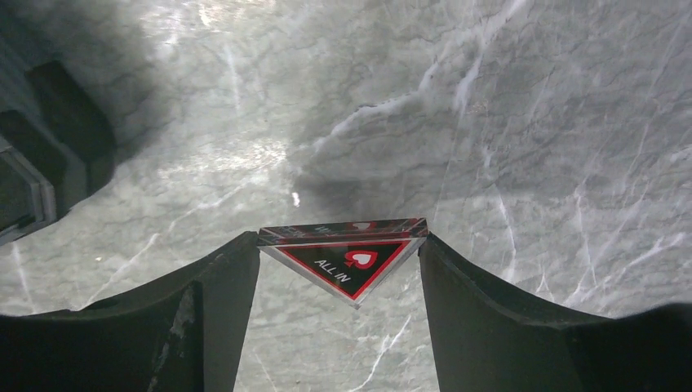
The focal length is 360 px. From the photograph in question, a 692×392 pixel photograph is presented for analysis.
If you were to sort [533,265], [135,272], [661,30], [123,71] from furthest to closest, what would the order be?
[135,272] → [533,265] → [123,71] → [661,30]

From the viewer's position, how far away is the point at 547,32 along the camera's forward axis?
131 mm

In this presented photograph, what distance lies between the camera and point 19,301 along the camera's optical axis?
23.0 centimetres

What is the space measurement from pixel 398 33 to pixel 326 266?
9.6cm

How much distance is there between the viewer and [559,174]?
0.159 m

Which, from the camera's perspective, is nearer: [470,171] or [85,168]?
[85,168]

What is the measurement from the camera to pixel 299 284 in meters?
0.204

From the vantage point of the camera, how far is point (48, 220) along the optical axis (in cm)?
12.7

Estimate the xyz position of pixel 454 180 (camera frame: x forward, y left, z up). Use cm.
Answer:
(16.4, -4.7, 0.6)

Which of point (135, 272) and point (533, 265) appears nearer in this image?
point (533, 265)

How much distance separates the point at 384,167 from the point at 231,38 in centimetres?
8.3

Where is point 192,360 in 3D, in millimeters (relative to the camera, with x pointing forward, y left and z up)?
(86, 39, -40)

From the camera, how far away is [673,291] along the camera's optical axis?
0.614 ft

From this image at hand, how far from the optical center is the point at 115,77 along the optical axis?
15.1 centimetres

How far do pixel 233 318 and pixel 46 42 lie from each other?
0.139 metres

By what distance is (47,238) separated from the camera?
0.201 meters

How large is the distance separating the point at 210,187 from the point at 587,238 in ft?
0.618
